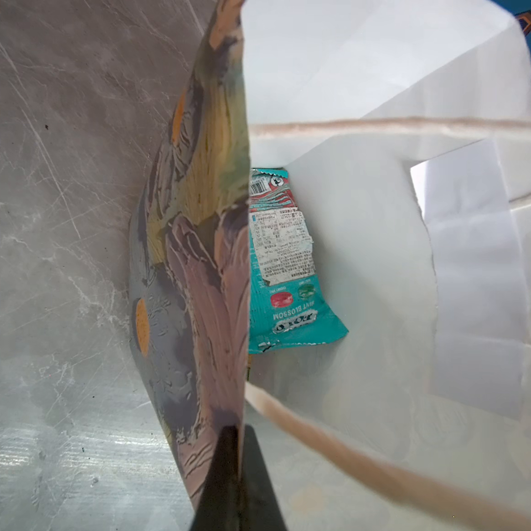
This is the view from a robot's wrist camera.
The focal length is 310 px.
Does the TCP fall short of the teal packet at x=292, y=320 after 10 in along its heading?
No.
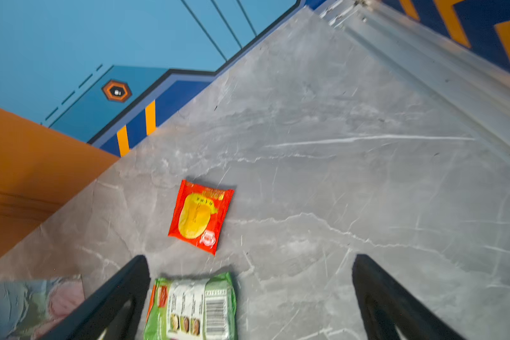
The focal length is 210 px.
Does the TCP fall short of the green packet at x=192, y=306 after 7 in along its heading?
No.
